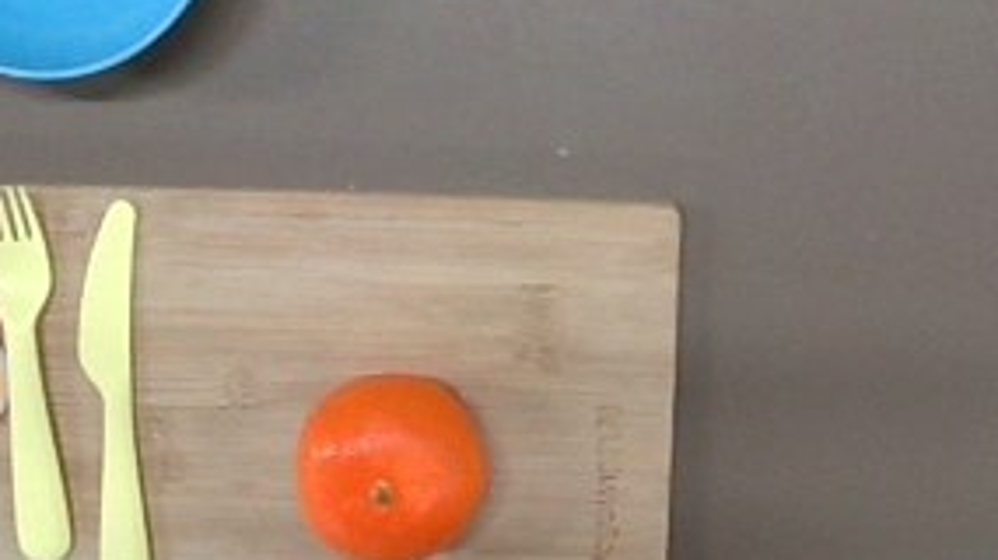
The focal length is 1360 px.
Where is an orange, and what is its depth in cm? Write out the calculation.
Pixel: (390, 442)
Endpoints: (299, 470), (488, 470)
Apparent size = 488 - 299 = 189 px
Actual size ≈ 7.2 cm
Depth = focal length · actual size / apparent size = 1360 · 7.2 / 189 = 51.8 cm
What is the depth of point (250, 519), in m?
0.572
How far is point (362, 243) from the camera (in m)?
0.558
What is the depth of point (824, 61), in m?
0.563
